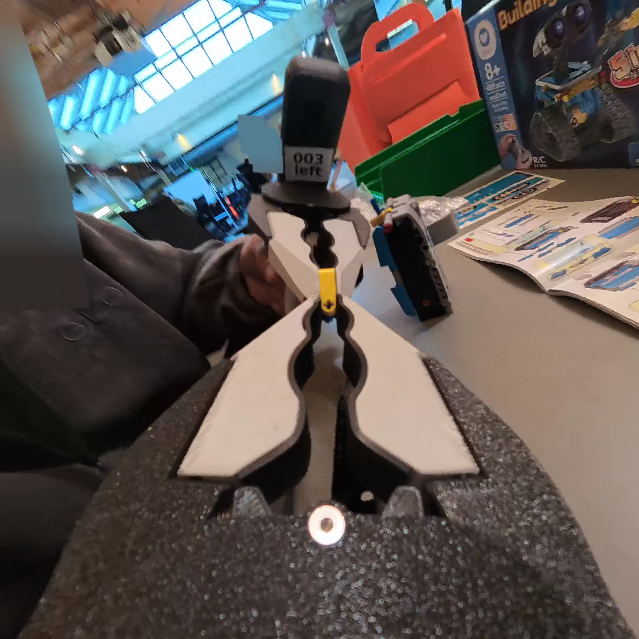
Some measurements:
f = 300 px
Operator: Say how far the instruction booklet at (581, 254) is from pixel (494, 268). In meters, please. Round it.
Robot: About 0.08 m
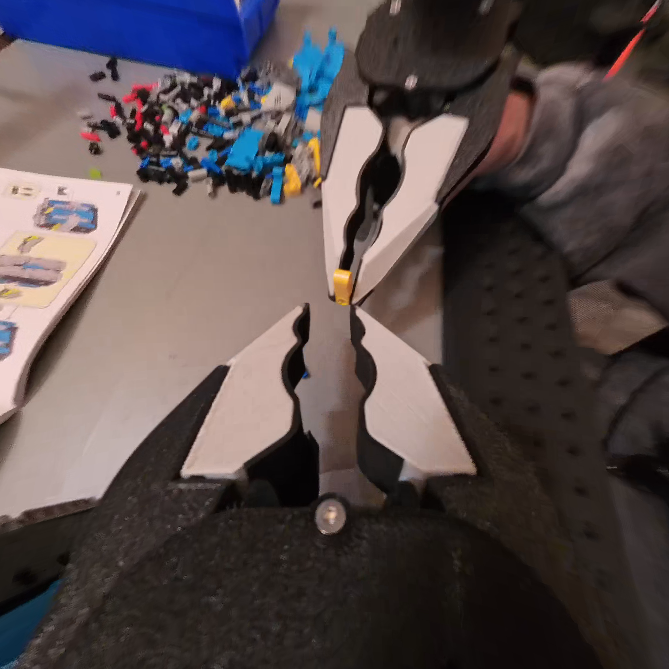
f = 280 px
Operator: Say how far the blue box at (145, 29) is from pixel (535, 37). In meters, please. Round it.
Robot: About 1.15 m
